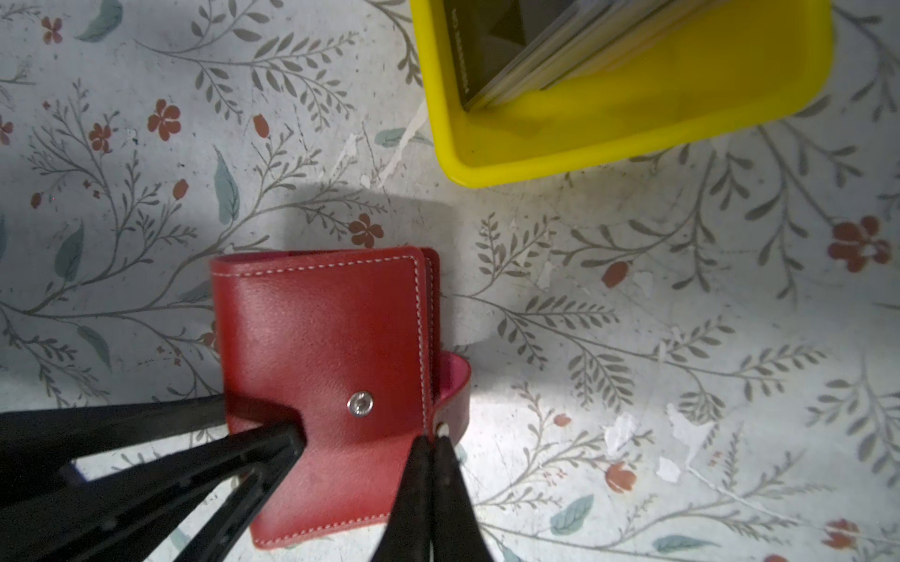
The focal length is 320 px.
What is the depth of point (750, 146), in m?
0.112
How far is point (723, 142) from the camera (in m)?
0.113
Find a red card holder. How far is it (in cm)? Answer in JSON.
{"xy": [329, 321], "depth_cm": 10.5}
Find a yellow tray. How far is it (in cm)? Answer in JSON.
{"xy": [738, 69], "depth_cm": 8.8}
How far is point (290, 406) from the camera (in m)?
0.110
